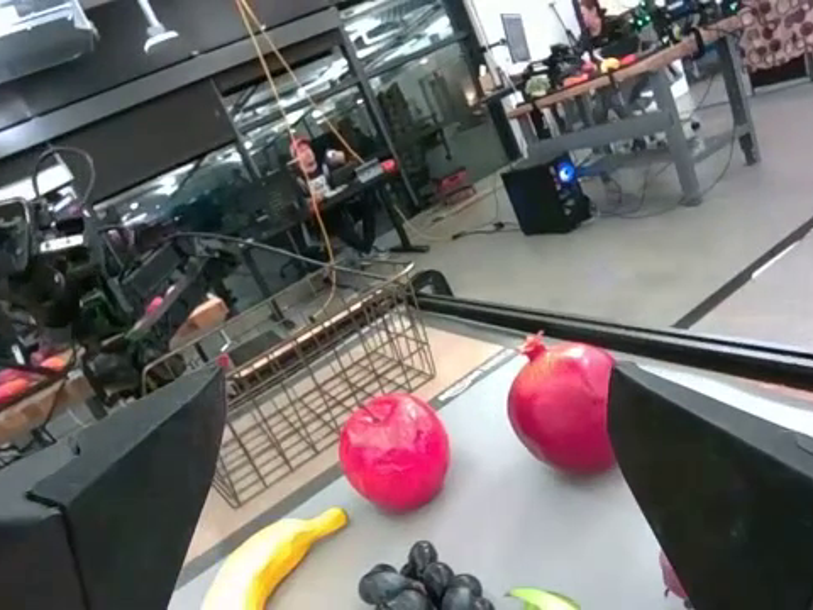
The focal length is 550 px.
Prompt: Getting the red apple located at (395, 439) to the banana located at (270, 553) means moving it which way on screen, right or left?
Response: left

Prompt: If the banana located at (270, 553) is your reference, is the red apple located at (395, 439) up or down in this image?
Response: up

